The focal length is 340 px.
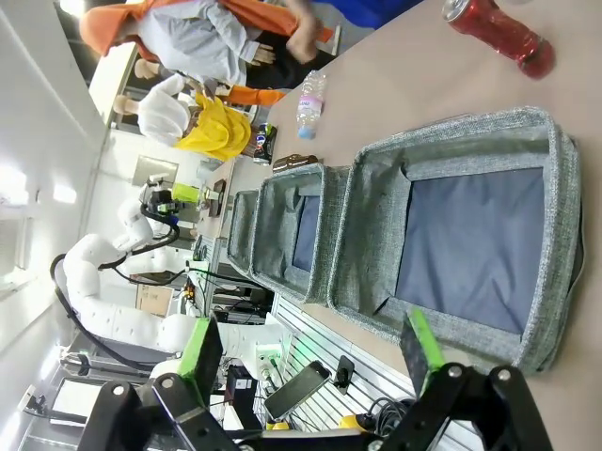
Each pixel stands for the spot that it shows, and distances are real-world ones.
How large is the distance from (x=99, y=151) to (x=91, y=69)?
4.785ft

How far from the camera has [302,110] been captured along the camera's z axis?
0.778 m

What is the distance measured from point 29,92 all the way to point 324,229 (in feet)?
10.073

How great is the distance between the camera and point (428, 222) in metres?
0.406

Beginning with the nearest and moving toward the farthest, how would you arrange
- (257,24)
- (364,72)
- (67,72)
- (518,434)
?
1. (518,434)
2. (364,72)
3. (257,24)
4. (67,72)

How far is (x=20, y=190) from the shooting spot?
7.693ft

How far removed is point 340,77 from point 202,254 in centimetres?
218.7

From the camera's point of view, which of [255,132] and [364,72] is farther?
[255,132]

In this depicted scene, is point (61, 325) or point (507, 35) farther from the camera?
point (61, 325)

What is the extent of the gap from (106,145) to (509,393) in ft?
20.155

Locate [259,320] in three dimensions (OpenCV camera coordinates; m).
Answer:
(-0.322, 0.673, 2.512)

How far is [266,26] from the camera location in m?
1.167

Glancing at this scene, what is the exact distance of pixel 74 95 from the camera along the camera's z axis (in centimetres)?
318.6

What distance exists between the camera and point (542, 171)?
26.5 centimetres

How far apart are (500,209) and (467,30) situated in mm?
181

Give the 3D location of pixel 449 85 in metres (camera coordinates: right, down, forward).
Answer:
(0.200, -0.198, 0.405)

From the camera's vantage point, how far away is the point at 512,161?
29.6 cm

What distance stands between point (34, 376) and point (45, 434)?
0.962 m

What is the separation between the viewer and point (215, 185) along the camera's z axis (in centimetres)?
266.9

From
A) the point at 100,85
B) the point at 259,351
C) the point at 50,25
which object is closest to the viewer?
the point at 259,351

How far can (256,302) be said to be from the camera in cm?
270.8

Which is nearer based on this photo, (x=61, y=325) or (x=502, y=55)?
(x=502, y=55)

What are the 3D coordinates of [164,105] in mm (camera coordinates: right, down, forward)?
(-1004, -922, 2238)
